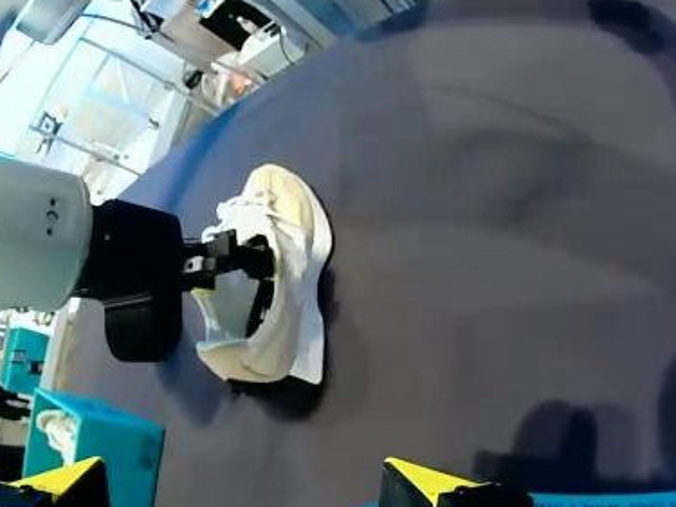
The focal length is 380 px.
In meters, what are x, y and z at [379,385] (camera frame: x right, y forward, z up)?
(0.041, 0.332, -0.117)

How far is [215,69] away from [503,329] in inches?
109.02

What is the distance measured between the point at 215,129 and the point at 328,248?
493 mm

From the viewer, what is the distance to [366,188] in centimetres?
43.9

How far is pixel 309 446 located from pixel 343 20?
2.996ft

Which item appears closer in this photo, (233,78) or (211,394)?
(211,394)

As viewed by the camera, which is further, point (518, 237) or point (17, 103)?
point (17, 103)

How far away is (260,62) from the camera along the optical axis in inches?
89.48

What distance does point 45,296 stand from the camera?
0.172m

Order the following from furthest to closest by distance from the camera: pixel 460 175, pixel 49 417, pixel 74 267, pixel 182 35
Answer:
pixel 182 35
pixel 49 417
pixel 460 175
pixel 74 267

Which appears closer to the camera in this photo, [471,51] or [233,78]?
[471,51]

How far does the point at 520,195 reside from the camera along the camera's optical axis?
32.5 cm

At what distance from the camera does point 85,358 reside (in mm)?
783

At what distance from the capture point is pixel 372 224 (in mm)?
414

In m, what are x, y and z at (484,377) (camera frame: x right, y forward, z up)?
(0.122, 0.282, -0.093)

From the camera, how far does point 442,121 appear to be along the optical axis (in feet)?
1.345

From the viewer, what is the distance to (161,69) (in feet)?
10.901

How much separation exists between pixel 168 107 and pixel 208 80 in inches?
33.24

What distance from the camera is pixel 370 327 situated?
0.364m

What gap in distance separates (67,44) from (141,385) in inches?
84.00

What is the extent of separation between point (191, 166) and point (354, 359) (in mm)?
593

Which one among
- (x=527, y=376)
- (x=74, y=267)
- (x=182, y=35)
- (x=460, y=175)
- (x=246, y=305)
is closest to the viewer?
(x=74, y=267)

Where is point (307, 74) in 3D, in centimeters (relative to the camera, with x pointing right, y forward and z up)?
(-3.7, 61.9, 31.4)
